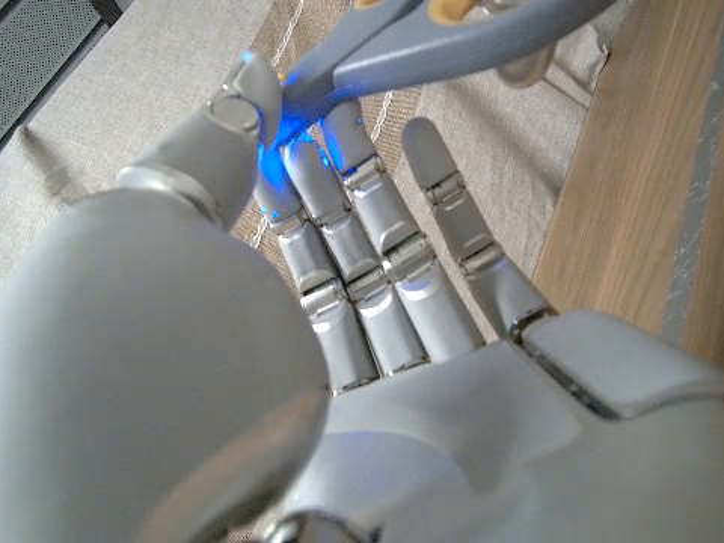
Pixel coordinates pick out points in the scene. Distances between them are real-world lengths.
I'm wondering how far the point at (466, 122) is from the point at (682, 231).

I get 37.8 cm.

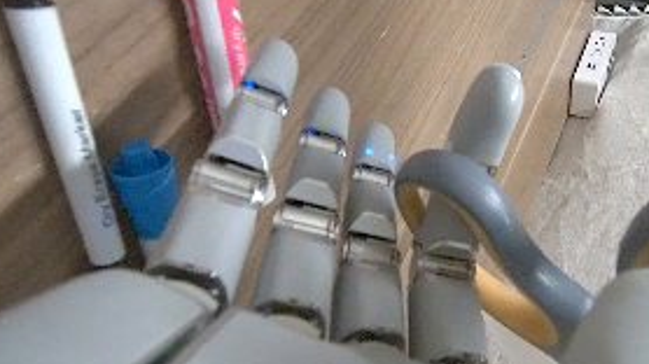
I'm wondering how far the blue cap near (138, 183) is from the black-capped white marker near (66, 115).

I get 2.6 cm.

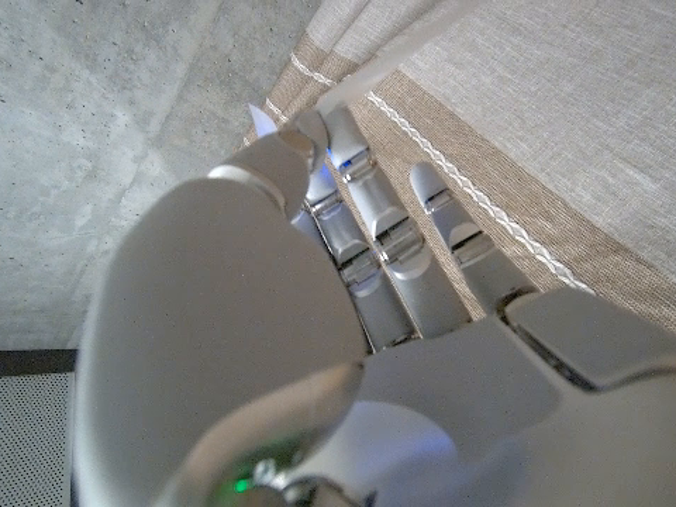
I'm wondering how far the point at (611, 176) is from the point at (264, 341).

I get 39.2 cm.

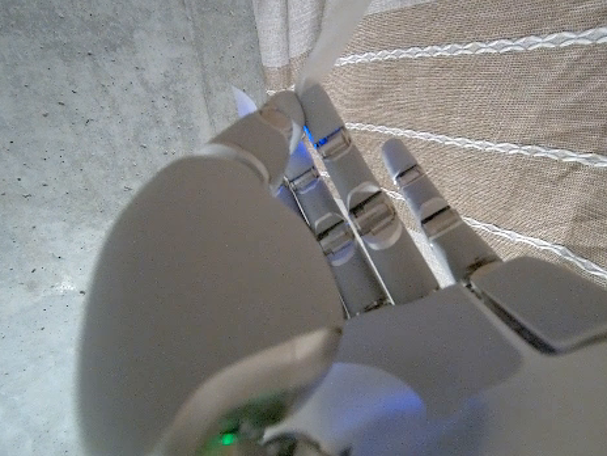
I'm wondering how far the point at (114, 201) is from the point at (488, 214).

I get 72.4 cm.

